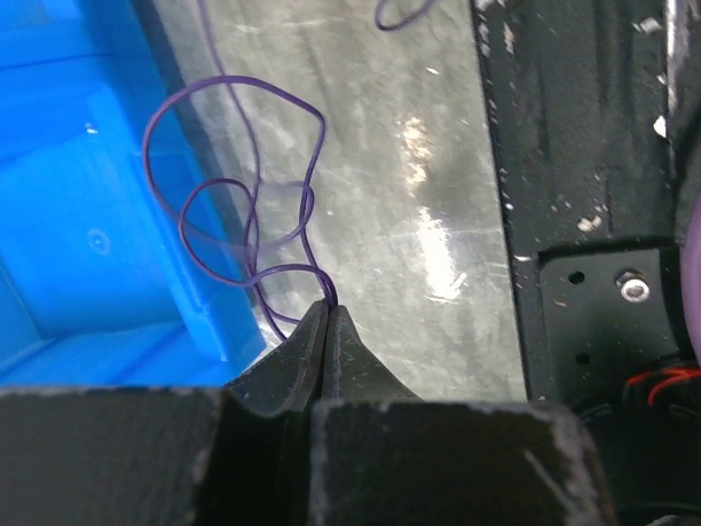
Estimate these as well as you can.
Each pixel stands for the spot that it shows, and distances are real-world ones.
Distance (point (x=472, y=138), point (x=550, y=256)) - 0.06 metres.
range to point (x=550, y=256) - 0.20 metres.
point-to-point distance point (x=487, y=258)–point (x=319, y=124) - 0.10 metres.
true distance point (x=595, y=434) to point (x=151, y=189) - 0.22 metres.
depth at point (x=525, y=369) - 0.22 metres.
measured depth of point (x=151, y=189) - 0.19 metres.
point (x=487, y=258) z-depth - 0.21 metres.
